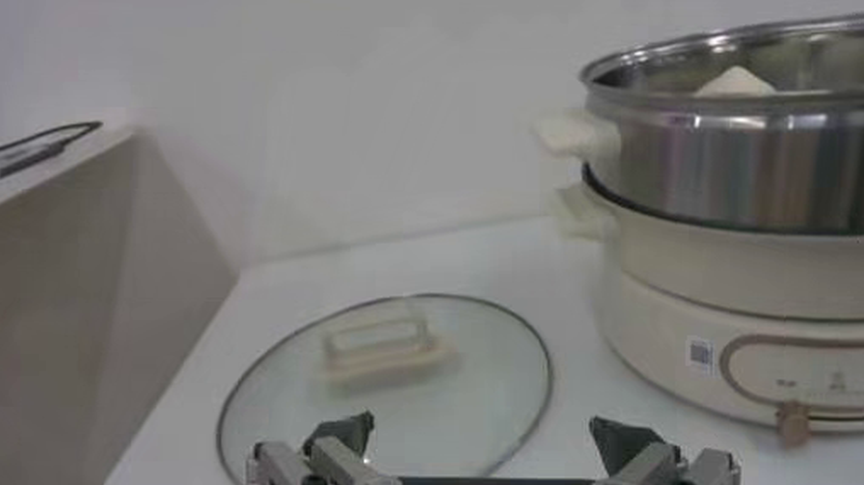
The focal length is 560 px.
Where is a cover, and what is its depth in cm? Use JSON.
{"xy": [386, 383], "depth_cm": 47.6}
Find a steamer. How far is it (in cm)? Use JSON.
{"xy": [800, 162], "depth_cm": 27.8}
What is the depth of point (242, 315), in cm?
62.8
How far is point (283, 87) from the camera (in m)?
0.66
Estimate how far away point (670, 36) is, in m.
0.64
